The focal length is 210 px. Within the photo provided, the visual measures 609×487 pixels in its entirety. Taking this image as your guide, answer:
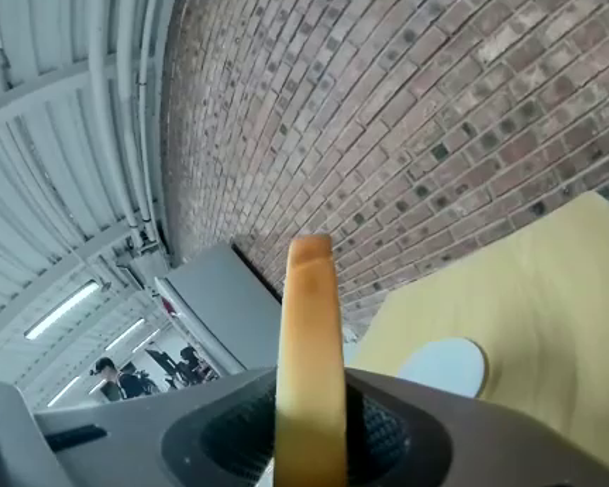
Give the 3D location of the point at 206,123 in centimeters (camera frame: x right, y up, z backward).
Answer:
(-58.0, 72.9, -115.1)

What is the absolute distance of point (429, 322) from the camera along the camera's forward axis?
40.0cm

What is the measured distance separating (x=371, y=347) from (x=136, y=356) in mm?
6409

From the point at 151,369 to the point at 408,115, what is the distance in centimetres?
661.3

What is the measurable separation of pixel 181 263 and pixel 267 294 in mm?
2573

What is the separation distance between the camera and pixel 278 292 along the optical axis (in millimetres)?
1644

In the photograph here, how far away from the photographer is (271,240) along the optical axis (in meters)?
1.339

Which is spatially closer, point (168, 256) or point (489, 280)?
point (489, 280)

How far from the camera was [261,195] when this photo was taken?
1.179 metres

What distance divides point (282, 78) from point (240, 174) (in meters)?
0.592

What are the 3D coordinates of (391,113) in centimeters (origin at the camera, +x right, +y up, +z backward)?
(26.6, 41.0, -59.7)

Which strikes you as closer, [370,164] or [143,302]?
[370,164]

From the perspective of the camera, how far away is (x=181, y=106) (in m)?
1.220

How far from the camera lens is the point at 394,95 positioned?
56.2 centimetres

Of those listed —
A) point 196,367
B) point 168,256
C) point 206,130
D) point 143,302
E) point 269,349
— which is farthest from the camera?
point 143,302

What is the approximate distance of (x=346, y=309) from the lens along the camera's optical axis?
1225 mm

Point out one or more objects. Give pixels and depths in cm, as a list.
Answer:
- round white plate [444, 369]: 25.4 cm

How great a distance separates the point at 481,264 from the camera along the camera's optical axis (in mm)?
412
